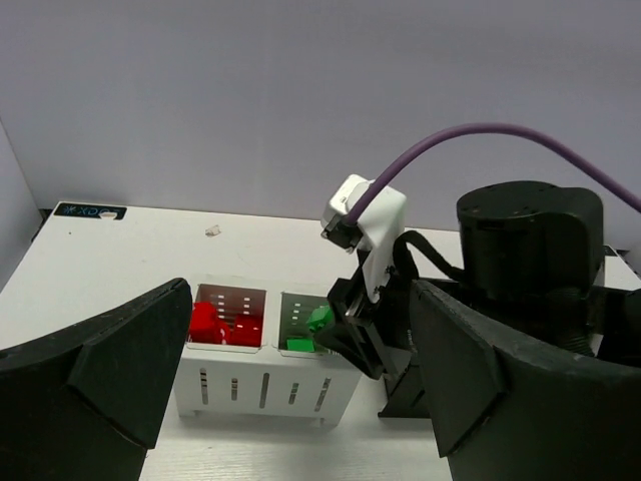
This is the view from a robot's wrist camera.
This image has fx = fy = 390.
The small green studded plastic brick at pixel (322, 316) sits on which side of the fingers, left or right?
right
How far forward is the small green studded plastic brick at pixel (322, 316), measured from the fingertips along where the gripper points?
10.3 centimeters
